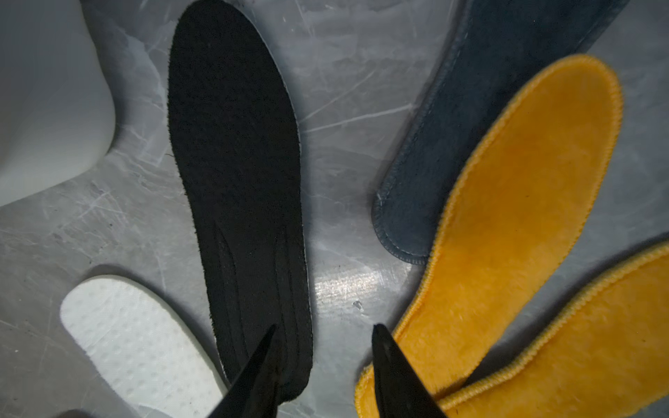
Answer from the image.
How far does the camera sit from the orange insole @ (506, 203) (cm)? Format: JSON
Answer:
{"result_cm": 13.4}
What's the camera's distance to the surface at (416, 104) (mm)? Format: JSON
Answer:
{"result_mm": 137}
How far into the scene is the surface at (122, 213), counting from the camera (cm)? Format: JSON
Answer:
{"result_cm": 16.6}
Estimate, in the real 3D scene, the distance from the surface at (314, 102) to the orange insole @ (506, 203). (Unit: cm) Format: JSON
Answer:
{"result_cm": 12.4}
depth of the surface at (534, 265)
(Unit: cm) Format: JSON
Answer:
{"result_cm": 13.6}
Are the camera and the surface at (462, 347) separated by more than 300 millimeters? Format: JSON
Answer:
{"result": false}
